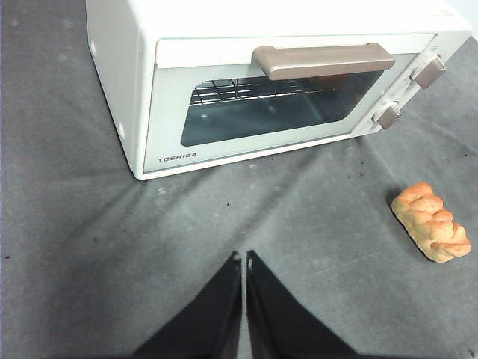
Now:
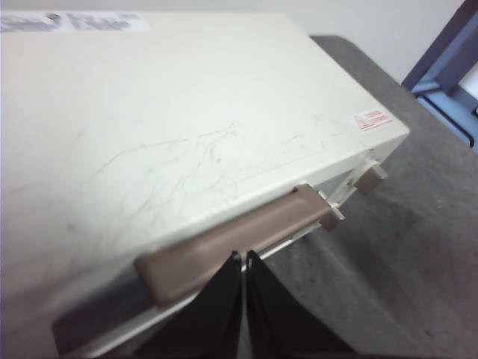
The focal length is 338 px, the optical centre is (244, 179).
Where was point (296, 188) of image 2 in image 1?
[369, 43]
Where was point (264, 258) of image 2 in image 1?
[322, 146]
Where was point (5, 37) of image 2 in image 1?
out of view
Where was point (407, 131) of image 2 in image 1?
[470, 29]
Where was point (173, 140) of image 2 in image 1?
out of view
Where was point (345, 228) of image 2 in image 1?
[398, 144]
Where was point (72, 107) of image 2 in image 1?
out of view
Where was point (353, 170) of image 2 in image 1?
[418, 55]
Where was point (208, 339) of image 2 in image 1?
on the gripper
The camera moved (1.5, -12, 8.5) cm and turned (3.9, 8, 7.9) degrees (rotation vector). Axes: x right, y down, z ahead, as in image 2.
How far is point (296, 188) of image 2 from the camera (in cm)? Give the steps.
In image 1: (369, 43)
Lens distortion: small
With the camera's turn undone = (369, 43) rotated by (-3.9, -8, -7.9) degrees = (299, 62)
Shift in y = 62 − 188 = -126 px
Pixels from centre = 62 − 179 = -117 px
Depth = (focal length × move down − pixels from centre × move ahead) / shift = (338 × (-12) − (-117) × 8.5) / (-126) = (-4056 − (-994.5)) / (-126) = -3061.5 / (-126) = 24.3 cm
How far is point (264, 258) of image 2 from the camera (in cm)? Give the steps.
In image 1: (322, 146)
Lens distortion: small
With the camera's turn undone = (322, 146) rotated by (-3.9, -8, -7.9) degrees = (270, 163)
Shift in y = 163 − 258 = -95 px
Pixels from centre = 163 − 179 = -16 px
Depth = (focal length × move down − pixels from centre × move ahead) / shift = (338 × (-12) − (-16) × 8.5) / (-95) = (-4056 − (-136)) / (-95) = -3920 / (-95) = 41.3 cm
